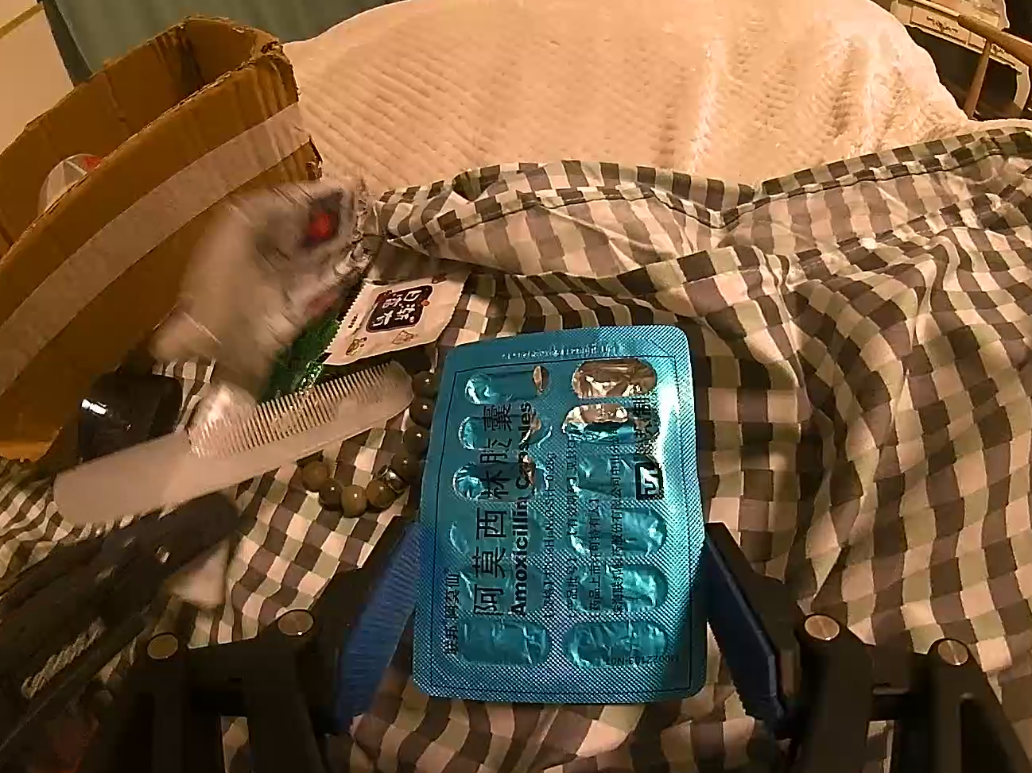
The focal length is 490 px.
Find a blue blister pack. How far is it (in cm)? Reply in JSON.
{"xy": [560, 517], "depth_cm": 10.9}
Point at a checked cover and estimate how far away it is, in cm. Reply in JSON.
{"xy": [917, 342], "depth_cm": 12.2}
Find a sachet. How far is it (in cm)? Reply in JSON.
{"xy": [400, 311], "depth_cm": 20.8}
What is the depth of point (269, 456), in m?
0.167
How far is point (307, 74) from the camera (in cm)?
33.7
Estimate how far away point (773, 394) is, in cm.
14.0
